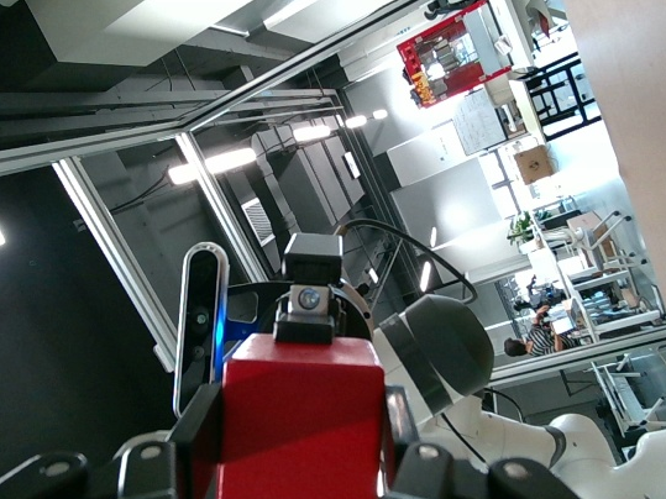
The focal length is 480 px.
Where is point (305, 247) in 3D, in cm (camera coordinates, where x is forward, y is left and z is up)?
(20.8, 1.2, 0.1)

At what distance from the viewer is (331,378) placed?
14.5 centimetres

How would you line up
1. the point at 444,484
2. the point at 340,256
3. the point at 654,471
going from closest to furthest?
the point at 444,484 → the point at 340,256 → the point at 654,471

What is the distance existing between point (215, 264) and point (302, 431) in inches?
4.78

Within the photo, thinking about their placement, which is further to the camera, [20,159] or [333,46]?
[333,46]

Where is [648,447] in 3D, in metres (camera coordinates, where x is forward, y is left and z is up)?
(0.818, -0.542, -0.341)

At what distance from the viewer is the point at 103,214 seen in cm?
117.2

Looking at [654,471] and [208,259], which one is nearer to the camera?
[208,259]

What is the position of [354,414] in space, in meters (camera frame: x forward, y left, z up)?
(0.144, -0.006, -0.049)

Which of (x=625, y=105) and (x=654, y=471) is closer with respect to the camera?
(x=654, y=471)

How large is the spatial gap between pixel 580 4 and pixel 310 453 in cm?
127.4

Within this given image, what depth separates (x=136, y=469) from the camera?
11.0cm

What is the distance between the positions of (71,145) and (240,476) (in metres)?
1.207

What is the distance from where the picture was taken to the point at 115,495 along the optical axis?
10.8cm

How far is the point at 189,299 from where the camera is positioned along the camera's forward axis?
0.243 meters

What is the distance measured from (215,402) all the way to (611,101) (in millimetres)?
1300

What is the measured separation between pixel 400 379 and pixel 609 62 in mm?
1011

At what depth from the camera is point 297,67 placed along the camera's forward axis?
4.611 ft

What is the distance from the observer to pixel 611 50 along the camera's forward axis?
3.247ft

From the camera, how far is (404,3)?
1.297 meters

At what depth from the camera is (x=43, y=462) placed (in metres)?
0.111

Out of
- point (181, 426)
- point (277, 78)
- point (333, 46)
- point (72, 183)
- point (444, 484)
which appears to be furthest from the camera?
point (277, 78)
